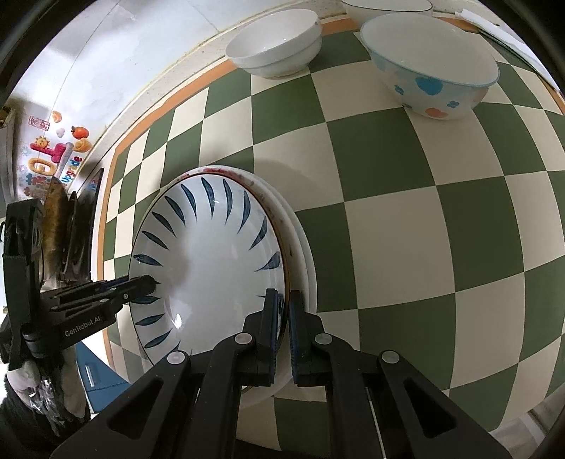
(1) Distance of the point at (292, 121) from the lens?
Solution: 7.4 in
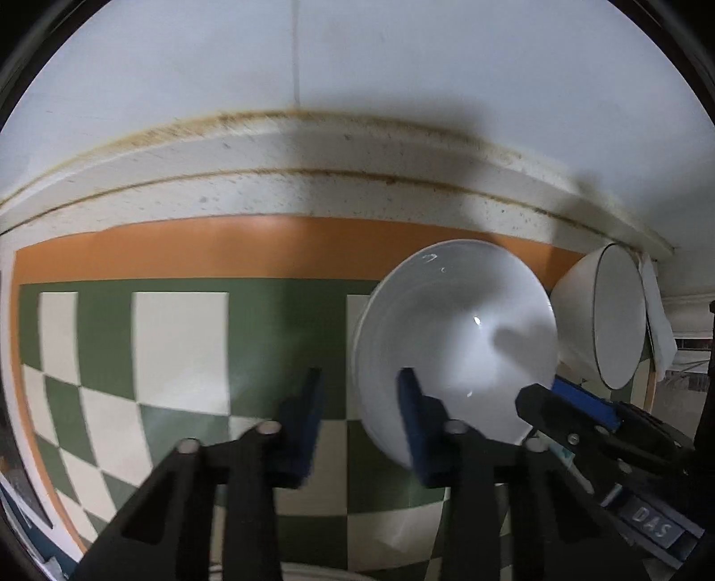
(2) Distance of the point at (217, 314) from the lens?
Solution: 6.4 in
